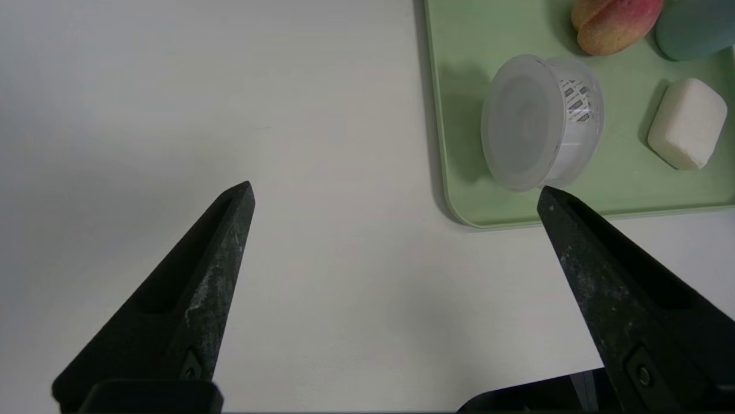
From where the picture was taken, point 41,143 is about 265 mm away.
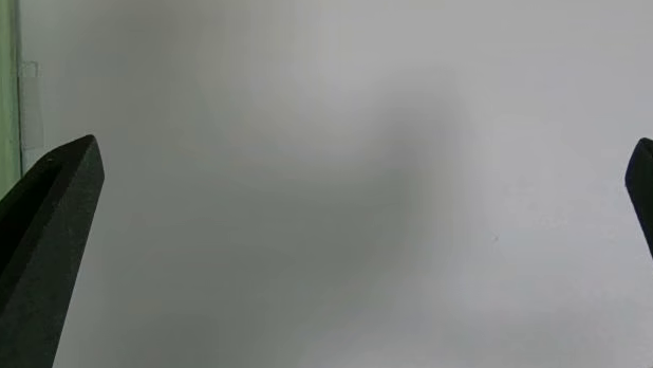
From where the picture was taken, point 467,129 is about 232 mm away.
